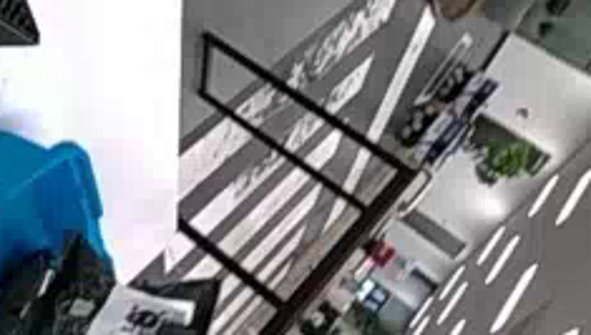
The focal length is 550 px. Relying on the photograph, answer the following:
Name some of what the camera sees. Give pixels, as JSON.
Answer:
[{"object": "labelled packet", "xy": [142, 318]}]

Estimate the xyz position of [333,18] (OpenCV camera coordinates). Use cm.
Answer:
(20.1, -83.3, 315.3)

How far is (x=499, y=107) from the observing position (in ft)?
29.628

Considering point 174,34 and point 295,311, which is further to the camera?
point 295,311

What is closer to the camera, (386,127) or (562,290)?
(562,290)

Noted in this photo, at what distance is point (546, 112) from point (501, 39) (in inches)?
52.07

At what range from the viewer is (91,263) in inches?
17.27

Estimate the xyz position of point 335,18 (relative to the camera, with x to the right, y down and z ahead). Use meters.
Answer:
(0.217, -0.839, 3.178)

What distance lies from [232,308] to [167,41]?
5283mm

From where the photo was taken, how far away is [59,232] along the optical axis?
526 millimetres

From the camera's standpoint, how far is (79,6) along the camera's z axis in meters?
0.419

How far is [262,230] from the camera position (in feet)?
15.702

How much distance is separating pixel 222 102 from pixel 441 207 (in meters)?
7.500

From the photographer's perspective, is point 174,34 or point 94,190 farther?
point 174,34

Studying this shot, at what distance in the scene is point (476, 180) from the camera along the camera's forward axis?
9272mm

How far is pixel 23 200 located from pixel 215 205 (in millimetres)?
2901

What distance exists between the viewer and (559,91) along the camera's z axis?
8801mm

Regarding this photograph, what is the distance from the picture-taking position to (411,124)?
838.7cm
